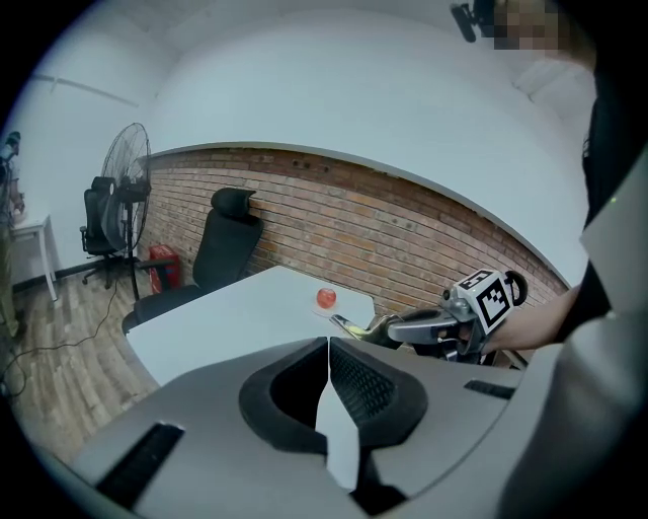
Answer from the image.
The red apple at <326, 298> from the black office chair at <224, 242>, distance?
0.700 m
Could you estimate how far the black office chair at <224, 242> is from the camera?
0.815 m
Which is nearest the camera out of the red apple at <326, 298> and point <240, 145>?
the red apple at <326, 298>
Which is at a greater distance from the camera, point <396, 328> or point <359, 313>?
point <359, 313>
Say how far point <292, 129> is from point <295, 201>.
0.408 m
Is distance camera to point <292, 129> smaller than 0.4 m? Return a boolean.
false
How far into the scene is point <229, 140>, counting from the camera?
0.721 m
how far away is point <220, 254> from the camera in this shot
0.808 m
